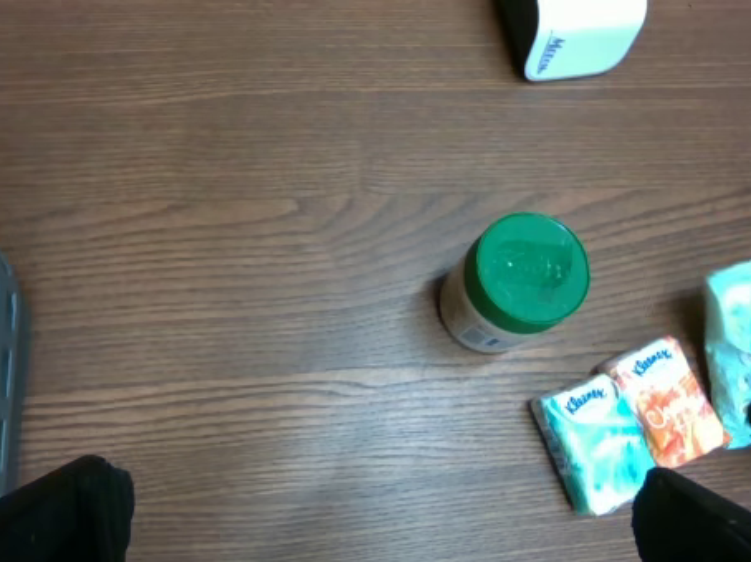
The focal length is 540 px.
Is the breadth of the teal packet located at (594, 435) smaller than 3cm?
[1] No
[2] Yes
1
